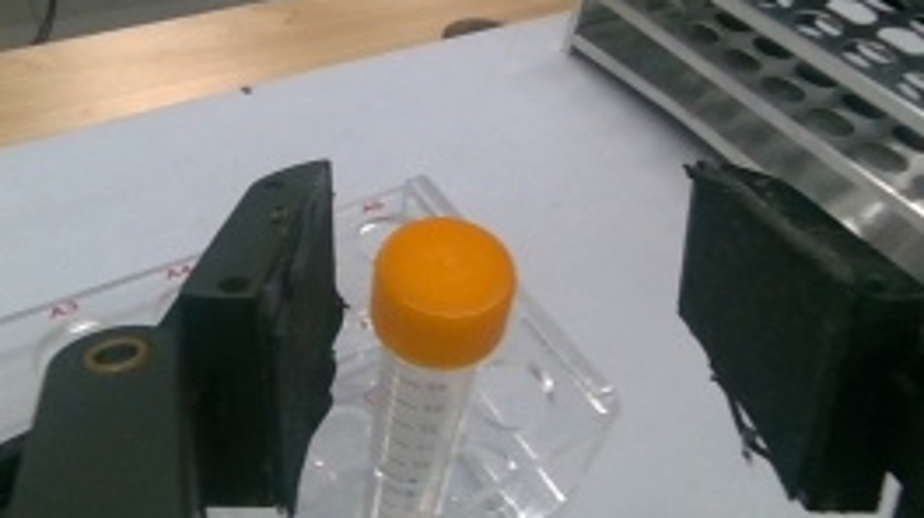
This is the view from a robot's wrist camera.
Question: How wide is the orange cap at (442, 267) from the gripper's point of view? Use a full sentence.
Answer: The span of the orange cap at (442, 267) from edge to edge is 2.0cm.

